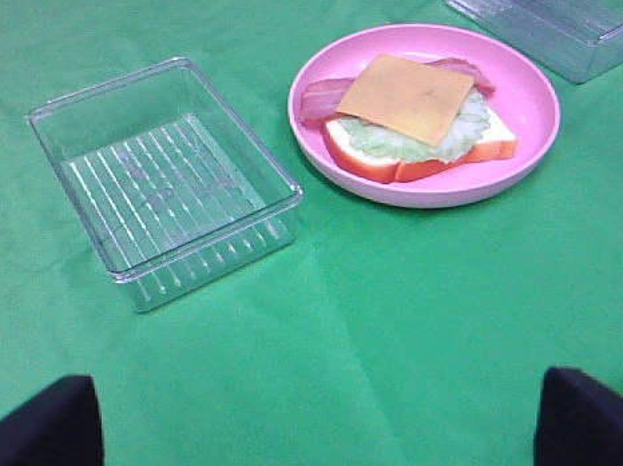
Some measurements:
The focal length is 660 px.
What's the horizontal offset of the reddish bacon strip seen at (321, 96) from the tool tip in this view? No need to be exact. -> Just about 0.01 m to the right.
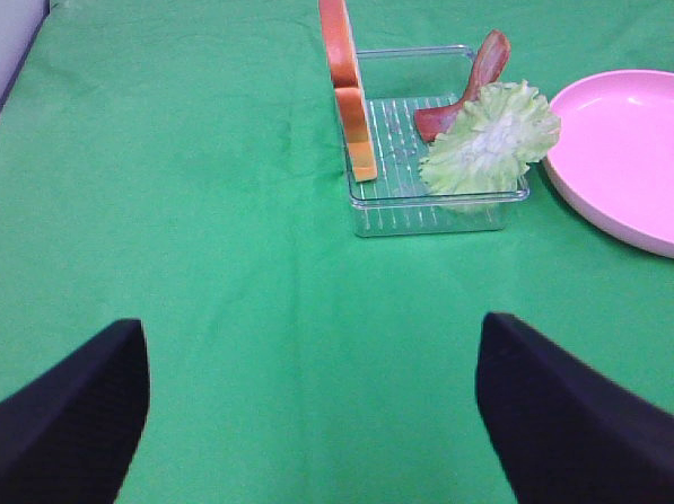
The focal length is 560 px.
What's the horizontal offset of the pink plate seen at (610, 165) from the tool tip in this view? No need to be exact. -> Just about 0.26 m to the right.
